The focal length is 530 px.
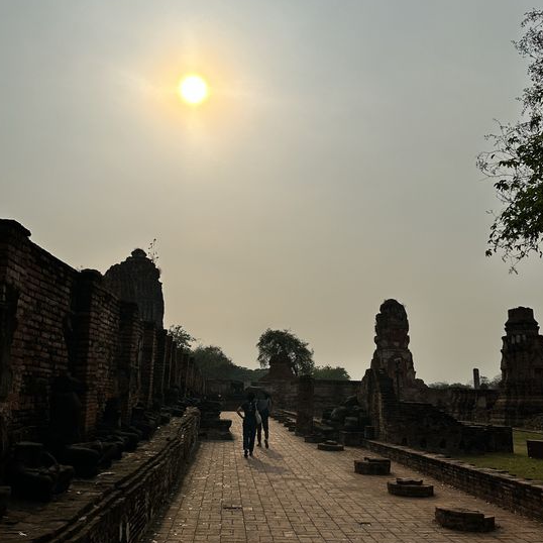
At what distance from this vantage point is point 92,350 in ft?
24.6

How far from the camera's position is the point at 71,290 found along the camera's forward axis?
7297 mm

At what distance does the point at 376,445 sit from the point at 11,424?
12.3 meters

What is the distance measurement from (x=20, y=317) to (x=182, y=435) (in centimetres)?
599

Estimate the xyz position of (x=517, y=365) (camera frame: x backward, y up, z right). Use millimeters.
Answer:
(-27168, -4885, 12669)

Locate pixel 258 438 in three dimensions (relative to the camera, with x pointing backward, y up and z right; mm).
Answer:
(-15854, -5074, -386)

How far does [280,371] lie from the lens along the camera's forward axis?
44.3 metres

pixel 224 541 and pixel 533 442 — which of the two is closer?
pixel 224 541

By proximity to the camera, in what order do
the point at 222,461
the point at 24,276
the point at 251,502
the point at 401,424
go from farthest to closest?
the point at 401,424 → the point at 222,461 → the point at 251,502 → the point at 24,276

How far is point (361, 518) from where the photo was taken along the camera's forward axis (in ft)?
23.7

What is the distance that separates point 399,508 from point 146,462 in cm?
391

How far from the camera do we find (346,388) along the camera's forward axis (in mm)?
37193

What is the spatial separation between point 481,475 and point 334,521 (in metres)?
3.31

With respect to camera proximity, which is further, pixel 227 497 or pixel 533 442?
pixel 533 442

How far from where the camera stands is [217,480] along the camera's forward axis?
981 centimetres

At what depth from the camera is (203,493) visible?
864 centimetres

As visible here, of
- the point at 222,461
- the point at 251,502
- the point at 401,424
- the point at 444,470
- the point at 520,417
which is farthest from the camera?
the point at 520,417

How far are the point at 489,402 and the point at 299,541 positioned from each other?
27.6 meters

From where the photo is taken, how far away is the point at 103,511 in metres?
4.40

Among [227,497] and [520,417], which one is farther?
[520,417]

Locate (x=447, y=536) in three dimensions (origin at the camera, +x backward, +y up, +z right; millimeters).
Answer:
(-6355, -3223, 2139)

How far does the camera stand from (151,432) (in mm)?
9894

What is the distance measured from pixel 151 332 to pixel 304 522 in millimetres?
7185
